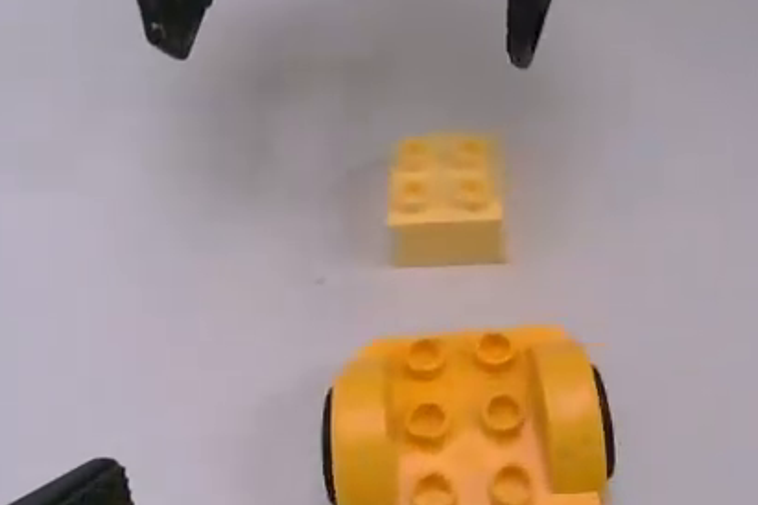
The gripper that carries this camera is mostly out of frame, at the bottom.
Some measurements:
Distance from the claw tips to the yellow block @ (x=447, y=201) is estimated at 0.120 m.
